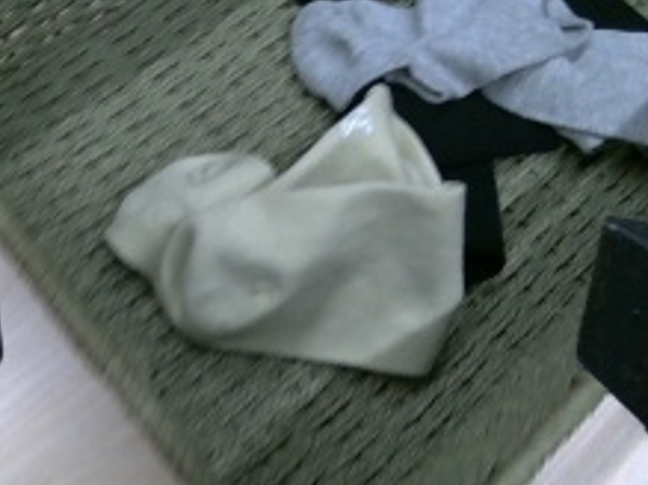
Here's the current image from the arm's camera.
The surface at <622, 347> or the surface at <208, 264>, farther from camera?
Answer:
the surface at <208, 264>
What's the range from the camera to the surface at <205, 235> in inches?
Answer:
9.5 in
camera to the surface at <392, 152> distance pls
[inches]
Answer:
9.7 in
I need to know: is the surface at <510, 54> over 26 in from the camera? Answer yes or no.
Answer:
no
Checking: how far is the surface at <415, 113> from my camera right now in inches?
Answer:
11.8 in
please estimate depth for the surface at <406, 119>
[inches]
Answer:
11.6 in
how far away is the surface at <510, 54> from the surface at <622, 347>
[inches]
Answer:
9.3 in
